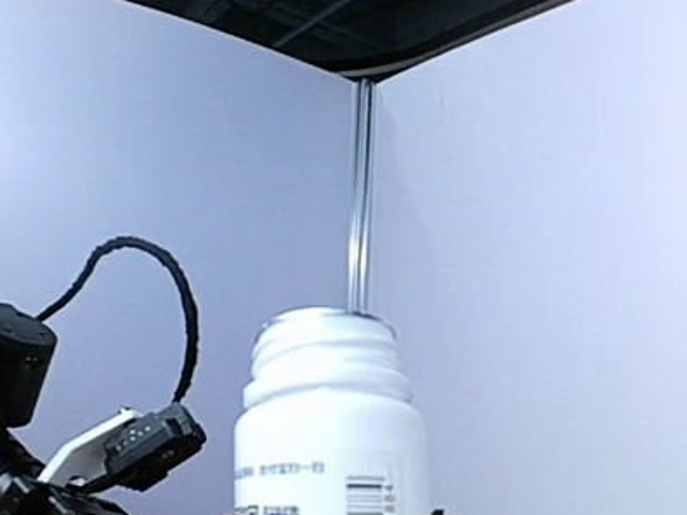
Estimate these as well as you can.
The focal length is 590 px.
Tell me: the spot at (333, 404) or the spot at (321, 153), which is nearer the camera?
the spot at (333, 404)
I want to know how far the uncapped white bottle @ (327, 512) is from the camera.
around 77 mm
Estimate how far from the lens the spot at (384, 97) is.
around 1130 mm
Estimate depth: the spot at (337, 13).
around 3674 mm
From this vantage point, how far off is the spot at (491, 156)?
around 892 mm
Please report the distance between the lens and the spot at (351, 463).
around 81 mm
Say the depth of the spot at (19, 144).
around 718 mm
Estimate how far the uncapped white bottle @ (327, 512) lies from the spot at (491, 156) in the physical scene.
around 869 mm
